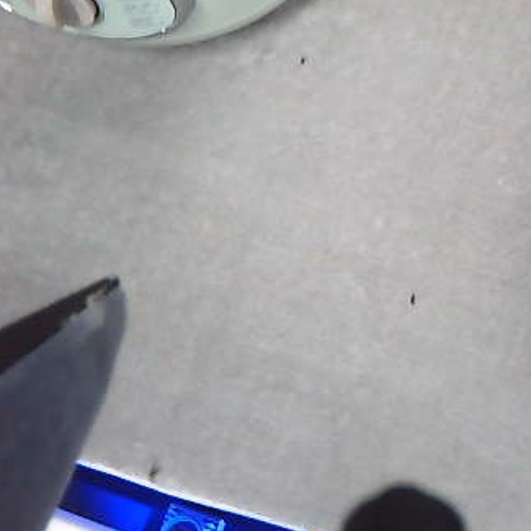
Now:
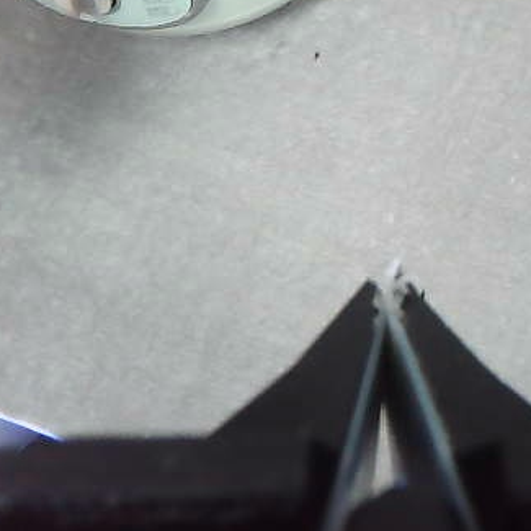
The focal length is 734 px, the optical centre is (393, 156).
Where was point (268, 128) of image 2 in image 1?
[255, 135]
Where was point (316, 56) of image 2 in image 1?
[302, 62]
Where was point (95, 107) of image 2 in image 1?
[80, 117]
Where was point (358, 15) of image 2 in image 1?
[343, 20]
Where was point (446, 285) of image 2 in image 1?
[436, 288]
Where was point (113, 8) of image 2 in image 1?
[96, 20]
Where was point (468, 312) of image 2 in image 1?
[458, 316]
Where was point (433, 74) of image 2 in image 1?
[420, 78]
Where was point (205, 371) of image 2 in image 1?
[195, 381]
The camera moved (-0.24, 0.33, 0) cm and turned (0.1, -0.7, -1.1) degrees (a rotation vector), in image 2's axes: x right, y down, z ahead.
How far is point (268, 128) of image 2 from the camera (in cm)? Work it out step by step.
Match in image 1: (255, 135)
Lens distortion: small
Without the rotation = (255, 135) rotated by (-0.1, 0.7, 1.1) degrees = (265, 134)
Shift in y = 134 - 128 = 6 px, too small to triangulate
Depth by eye: about 45.6 cm
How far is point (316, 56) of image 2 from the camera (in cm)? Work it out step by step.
Match in image 1: (302, 62)
Lens distortion: small
Without the rotation = (302, 62) rotated by (-0.1, 0.7, 1.1) degrees = (313, 62)
Shift in y = 62 - 56 = 6 px, too small to triangulate
Depth by eye: about 47.4 cm
